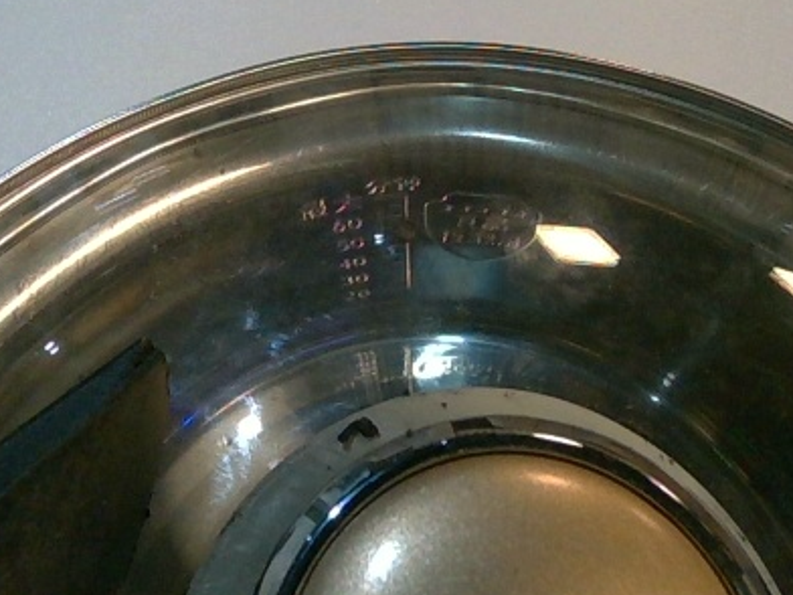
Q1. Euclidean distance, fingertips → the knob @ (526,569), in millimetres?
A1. 28 mm

